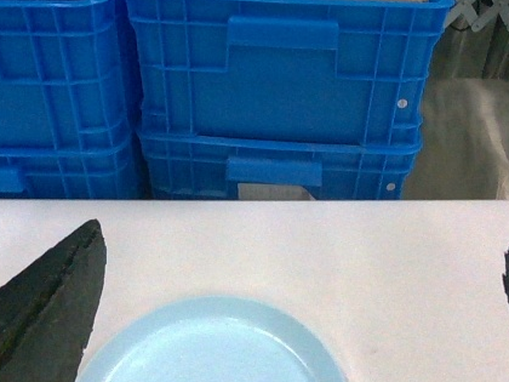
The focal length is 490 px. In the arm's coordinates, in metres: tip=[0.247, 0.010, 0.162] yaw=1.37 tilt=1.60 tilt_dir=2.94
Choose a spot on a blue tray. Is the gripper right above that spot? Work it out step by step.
Blue tray: pixel (210, 363)
Where the gripper would land: below the image
Gap right in the image ≈ -0.045 m
Gap up in the image ≈ 0.151 m
Image right, in the arm's axes = (cos(yaw), sin(yaw)) = (cos(1.37), sin(1.37)) = (0.199, 0.980)
Image up, in the arm's axes = (-sin(yaw), cos(yaw)) = (-0.980, 0.199)
Move = gap right × image right + gap up × image up = -0.045 × (0.199, 0.980) + 0.151 × (-0.980, 0.199) = (-0.157, -0.014) m
Target = tip + move = (0.247, 0.010) + (-0.157, -0.014) = (0.090, -0.004) m
Distance to move = √((-0.157)² + (-0.014)²) = 0.158 m
Lined up (within 0.02 m)? 0.158 ≥ 0.02, so no
